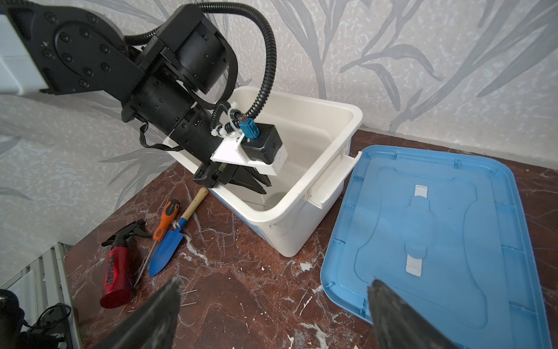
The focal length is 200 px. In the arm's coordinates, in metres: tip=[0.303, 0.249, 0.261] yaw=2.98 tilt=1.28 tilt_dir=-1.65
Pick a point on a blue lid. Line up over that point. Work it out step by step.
Blue lid: pixel (438, 241)
Spot straight below the gripper: below the picture
Error right in the picture ≈ 0.209 m
Error up in the picture ≈ 0.118 m
Picture right, in the arm's axes = (cos(yaw), sin(yaw)) = (cos(2.98), sin(2.98)) = (-0.987, 0.161)
Picture up, in the arm's axes = (-sin(yaw), cos(yaw)) = (-0.161, -0.987)
Move = error right × picture right + error up × picture up = 0.209 × (-0.987, 0.161) + 0.118 × (-0.161, -0.987) = (-0.225, -0.083) m
New position = tip + move = (0.303, 0.249) + (-0.225, -0.083) = (0.078, 0.166) m
Distance to move = √((-0.225)² + (-0.083)²) = 0.240 m
Lined up before the move (within 0.02 m)? 0.240 ≥ 0.02, so no
